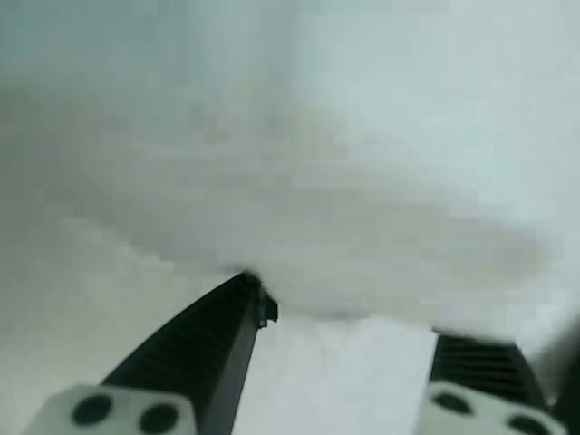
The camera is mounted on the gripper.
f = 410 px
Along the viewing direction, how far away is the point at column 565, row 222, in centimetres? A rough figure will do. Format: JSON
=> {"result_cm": 12}
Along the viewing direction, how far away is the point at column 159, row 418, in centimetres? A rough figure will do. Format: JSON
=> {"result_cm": 7}
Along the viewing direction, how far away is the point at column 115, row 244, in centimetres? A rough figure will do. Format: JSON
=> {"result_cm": 12}
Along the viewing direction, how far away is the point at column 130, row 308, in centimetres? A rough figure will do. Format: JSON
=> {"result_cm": 13}
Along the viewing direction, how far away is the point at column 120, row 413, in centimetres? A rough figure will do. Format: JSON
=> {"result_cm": 7}
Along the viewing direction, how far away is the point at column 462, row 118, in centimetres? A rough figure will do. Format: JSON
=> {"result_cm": 11}
